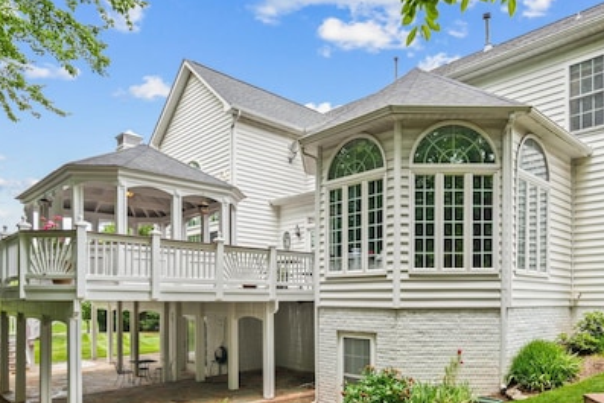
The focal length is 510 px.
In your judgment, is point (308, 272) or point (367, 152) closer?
point (367, 152)

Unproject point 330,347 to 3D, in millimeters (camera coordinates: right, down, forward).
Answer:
(609, 3017, 10258)

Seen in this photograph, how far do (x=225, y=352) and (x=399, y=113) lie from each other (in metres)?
9.12

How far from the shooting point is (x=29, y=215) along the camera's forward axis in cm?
1368

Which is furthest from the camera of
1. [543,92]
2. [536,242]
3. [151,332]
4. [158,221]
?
[151,332]

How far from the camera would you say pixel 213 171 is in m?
17.2

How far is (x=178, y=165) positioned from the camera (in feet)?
42.5

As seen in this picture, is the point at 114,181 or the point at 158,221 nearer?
the point at 114,181

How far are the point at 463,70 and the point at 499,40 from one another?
4.29m

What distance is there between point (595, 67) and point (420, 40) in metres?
9.36

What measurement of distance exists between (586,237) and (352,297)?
19.3 ft

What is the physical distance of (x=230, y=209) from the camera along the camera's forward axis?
44.6ft

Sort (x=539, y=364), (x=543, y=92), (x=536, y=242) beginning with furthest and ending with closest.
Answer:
(x=543, y=92), (x=536, y=242), (x=539, y=364)

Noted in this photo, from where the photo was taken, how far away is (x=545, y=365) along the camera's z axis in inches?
331

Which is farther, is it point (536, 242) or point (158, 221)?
point (158, 221)

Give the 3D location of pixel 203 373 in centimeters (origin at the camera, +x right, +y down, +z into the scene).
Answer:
(-262, 461, 1350)

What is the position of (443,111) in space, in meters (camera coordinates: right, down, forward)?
(2.54, -1.58, 9.04)

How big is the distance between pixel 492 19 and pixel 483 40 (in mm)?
718

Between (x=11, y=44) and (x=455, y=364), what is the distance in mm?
8790

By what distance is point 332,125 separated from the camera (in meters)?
10.2

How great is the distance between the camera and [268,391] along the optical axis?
1115cm

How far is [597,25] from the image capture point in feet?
37.2

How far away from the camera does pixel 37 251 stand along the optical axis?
8778mm
